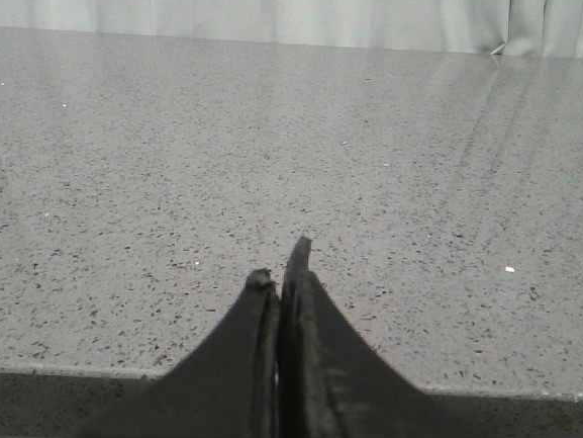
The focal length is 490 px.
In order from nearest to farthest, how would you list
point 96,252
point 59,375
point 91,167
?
point 59,375
point 96,252
point 91,167

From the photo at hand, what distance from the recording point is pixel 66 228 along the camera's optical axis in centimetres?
27.2

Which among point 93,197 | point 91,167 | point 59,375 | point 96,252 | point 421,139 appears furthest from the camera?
point 421,139

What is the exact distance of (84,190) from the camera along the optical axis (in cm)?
31.0

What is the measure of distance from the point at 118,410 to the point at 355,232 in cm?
22.9

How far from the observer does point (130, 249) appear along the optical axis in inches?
10.18

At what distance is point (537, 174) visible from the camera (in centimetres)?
36.5

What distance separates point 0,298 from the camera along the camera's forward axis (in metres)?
0.221

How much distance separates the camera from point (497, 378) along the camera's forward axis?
0.644 ft

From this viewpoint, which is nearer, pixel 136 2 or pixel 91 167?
pixel 91 167

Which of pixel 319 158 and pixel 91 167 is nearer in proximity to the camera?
pixel 91 167

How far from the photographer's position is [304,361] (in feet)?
0.274

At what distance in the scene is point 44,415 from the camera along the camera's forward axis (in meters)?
0.195

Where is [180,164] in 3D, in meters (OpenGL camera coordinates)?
(-0.079, 0.039, -0.351)

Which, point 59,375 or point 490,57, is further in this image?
point 490,57

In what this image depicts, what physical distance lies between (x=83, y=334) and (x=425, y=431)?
6.93 inches

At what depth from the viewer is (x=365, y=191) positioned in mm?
329

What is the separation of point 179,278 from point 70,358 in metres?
0.060

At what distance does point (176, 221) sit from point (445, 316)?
153mm

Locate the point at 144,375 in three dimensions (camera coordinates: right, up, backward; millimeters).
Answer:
(-55, -58, -189)

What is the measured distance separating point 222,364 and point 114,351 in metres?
0.139

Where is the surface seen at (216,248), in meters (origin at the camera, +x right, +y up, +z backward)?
(-0.040, -0.015, -0.262)

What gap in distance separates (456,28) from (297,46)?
0.238 meters
